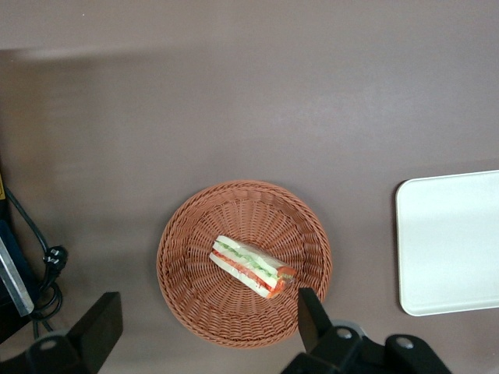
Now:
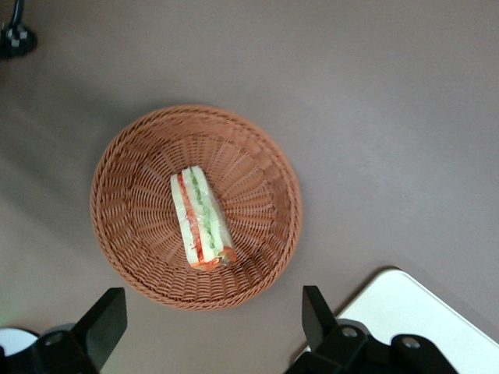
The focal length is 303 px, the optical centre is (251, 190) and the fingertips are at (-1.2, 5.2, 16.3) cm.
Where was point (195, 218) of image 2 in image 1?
[245, 268]
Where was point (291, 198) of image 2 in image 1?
[291, 202]
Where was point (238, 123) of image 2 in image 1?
[219, 188]
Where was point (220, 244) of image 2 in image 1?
[273, 269]
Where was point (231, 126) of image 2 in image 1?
[217, 194]
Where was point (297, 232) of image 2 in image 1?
[316, 219]
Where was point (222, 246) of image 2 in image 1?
[275, 269]
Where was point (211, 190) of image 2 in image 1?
[240, 242]
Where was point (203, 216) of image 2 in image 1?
[249, 262]
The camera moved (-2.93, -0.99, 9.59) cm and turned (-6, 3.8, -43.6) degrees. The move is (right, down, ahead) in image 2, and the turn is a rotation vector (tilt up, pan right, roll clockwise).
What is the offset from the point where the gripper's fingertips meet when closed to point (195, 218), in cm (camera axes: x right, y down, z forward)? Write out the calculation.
Same point in image 1: (245, 268)
Lens distortion: small
Corrected for the turn = (245, 268) rotated by (6, -3.8, 43.6) degrees = (187, 206)
Parallax in y = 206 - 218 = -12 px
Pixels from centre = 206 - 190 = 16 px
Depth = (focal length · move down - pixels from centre · move ahead) / parallax = (303 · (-0.99) - 16 · 9.59) / (-12) = (-299.97 - 153.44) / (-12) = -453.41 / (-12) = 37.8 cm
Right of the camera = (x - centre x) · depth / focal length = (195 - 251) · 37.8 / 303 = -7.0 cm
Down from the camera = (y - centre y) · depth / focal length = (218 - 190) · 37.8 / 303 = 3.5 cm
Offset = (right, down, depth) - fingertips = (-7.0, 3.5, 37.8) - (-1.2, 5.2, 16.3) = (-5.8, -1.7, 21.5) cm
Would closing now pinch that exact spot? no
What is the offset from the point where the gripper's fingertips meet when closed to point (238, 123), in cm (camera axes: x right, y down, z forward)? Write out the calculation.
Same point in image 1: (219, 188)
Lens distortion: small, but the shift is too small to rely on once the turn is undone
Depth by eye ≈ 38.5 cm
Right of the camera = (x - centre x) · depth / focal length = (238 - 251) · 38.5 / 303 = -1.7 cm
Down from the camera = (y - centre y) · depth / focal length = (123 - 190) · 38.5 / 303 = -8.5 cm
Offset = (right, down, depth) - fingertips = (-1.7, -8.5, 38.5) - (-1.2, 5.2, 16.3) = (-0.5, -13.7, 22.2) cm
Would closing now pinch that exact spot? no
